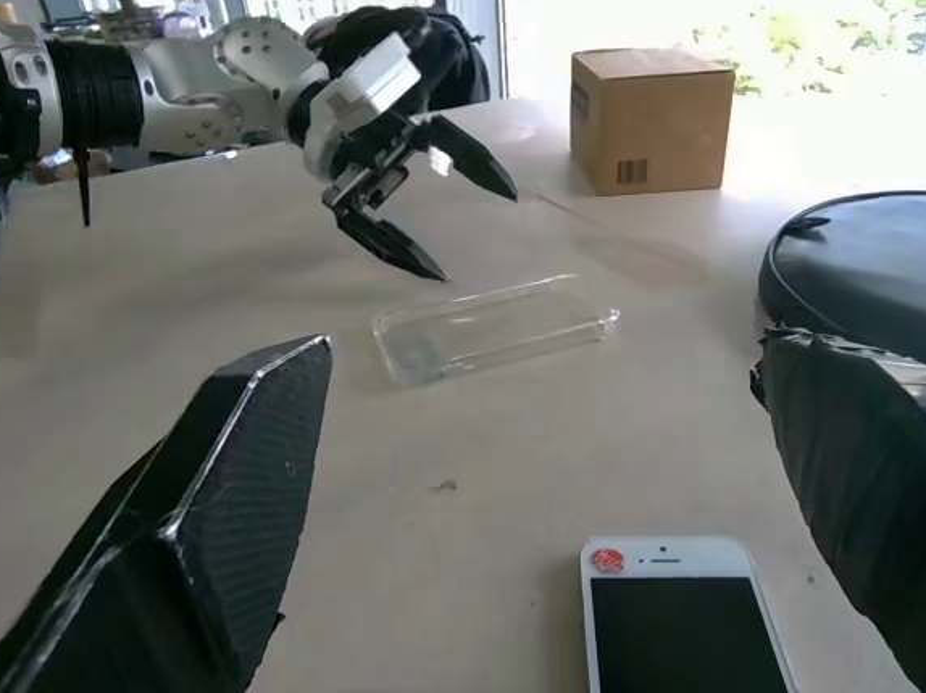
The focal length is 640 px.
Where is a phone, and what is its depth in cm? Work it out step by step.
Pixel: (684, 629)
Endpoints: (583, 614), (768, 614)
Apparent size = 768 - 583 = 185 px
True size: about 5.8 cm
Depth = focal length * true size / apparent size = 640 * 5.8 / 185 = 20.1 cm
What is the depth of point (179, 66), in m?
0.360
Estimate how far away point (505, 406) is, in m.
0.298
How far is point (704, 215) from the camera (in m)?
0.470
